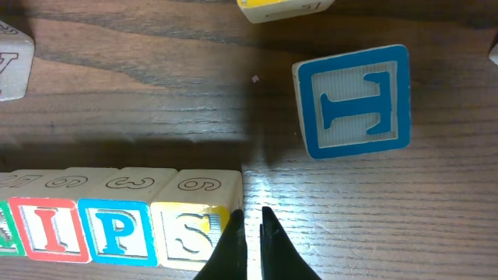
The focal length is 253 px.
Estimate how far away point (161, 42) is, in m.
0.105
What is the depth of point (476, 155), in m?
0.102
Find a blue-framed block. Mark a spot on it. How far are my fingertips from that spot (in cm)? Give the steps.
Where the fingertips would meet: pixel (245, 231), depth ≈ 9.5 cm
Blue-framed block: pixel (354, 101), depth ≈ 7.2 cm
Forward = object depth - fingertip depth = 7.2 - 9.5 = -2.3 cm
Right of the fingertips ≈ 3.1 cm
Down from the fingertips ≈ -4.6 cm
Total distance = √(forward² + right² + down²) = √((-2.3)² + 3.1² + (-4.6)²) = 6.0 cm
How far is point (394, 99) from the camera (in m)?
0.071
